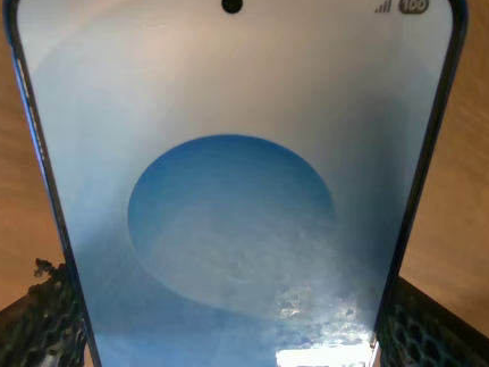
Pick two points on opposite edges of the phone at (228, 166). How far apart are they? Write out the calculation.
Physical size ~ 7.3 cm
Endpoints: (41, 166), (428, 166)
Apparent size = 428 - 41 = 387 px
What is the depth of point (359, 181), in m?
0.070
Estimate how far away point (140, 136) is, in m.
0.067
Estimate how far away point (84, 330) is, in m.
0.092
